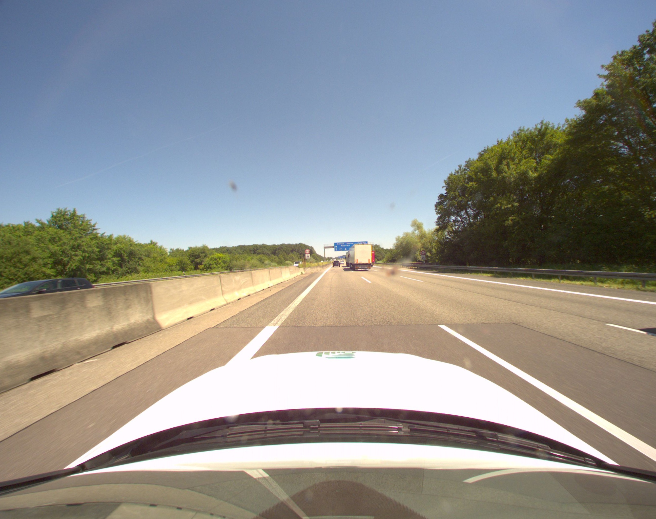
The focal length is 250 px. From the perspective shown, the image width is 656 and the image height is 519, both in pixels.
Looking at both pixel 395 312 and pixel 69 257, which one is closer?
pixel 395 312

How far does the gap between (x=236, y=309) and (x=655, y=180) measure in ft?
82.7

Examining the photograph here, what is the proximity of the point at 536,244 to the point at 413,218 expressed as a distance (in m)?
50.8

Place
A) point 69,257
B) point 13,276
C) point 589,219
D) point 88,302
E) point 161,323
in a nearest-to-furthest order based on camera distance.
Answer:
point 88,302, point 161,323, point 589,219, point 13,276, point 69,257

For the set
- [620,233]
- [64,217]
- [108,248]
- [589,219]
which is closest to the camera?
[620,233]

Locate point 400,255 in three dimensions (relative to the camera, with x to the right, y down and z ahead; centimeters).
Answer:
(1863, -58, 6716)

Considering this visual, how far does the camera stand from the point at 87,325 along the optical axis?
4.36 meters

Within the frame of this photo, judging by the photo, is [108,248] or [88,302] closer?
[88,302]

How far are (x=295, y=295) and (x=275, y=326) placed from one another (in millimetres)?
5590

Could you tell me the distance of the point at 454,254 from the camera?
36.5 m

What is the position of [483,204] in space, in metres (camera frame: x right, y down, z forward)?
(16.25, -5.68, 26.48)

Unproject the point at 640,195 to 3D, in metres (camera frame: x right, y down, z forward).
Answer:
(19.11, -3.84, 15.23)

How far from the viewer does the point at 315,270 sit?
127 ft

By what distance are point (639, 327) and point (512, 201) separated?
2101 centimetres

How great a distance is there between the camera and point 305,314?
7.10m

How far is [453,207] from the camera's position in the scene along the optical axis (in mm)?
36174

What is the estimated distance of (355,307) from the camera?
8279 millimetres

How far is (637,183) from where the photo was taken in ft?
53.7

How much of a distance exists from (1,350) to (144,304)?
2422 millimetres

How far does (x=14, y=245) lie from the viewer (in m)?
31.2

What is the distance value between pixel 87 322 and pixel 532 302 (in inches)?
470

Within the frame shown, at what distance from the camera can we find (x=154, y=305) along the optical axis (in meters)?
5.98

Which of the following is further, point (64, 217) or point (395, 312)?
point (64, 217)
